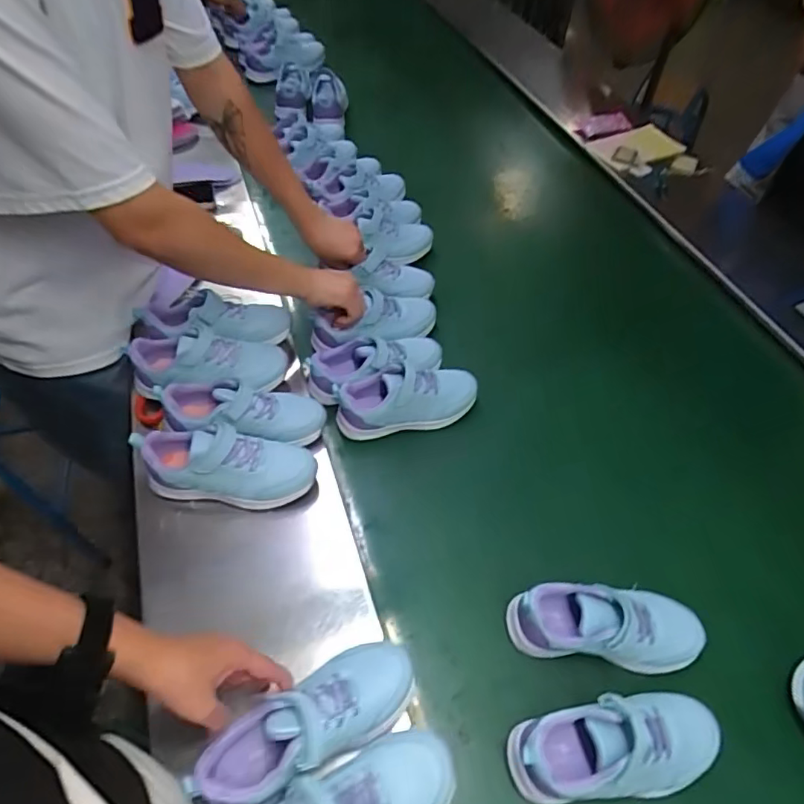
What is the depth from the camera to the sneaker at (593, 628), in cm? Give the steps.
Edge pixels: (506, 610), (706, 642)
True span across the line of sight: about 21.9 cm
Apparent span = sqrt((706 - 506)^2 + (642 - 610)^2) = 203 px
Focal length: about 540 px
Distance = focal length * true span / apparent span = 540 * 21.9 / 203 = 58.3 cm
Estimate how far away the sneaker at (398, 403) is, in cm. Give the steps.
Edge pixels: (336, 410), (478, 387)
True span across the line of sight: about 20.7 cm
Apparent span = sqrt((478 - 336)^2 + (410 - 387)^2) = 144 px
Distance = focal length * true span / apparent span = 540 * 20.7 / 144 = 77.6 cm
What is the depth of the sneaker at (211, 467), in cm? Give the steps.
Edge pixels: (129, 442), (317, 466)
True span across the line of sight: about 23.2 cm
Apparent span = sqrt((317 - 129)^2 + (466 - 442)^2) = 190 px
Distance = focal length * true span / apparent span = 540 * 23.2 / 190 = 65.9 cm
